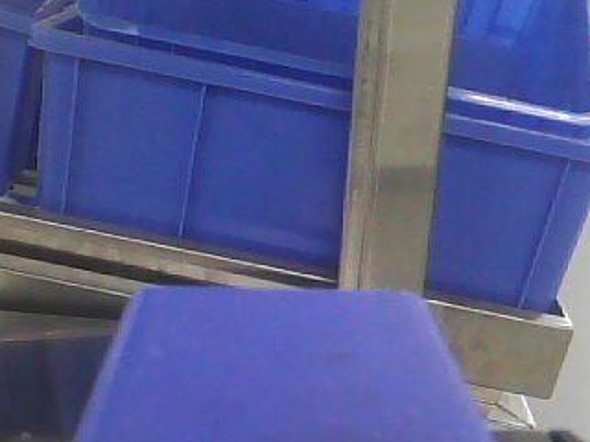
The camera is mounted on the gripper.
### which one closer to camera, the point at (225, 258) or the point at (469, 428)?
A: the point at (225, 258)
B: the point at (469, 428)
B

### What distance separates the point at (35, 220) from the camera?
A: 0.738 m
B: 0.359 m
A

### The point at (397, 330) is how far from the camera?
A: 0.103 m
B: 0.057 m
A

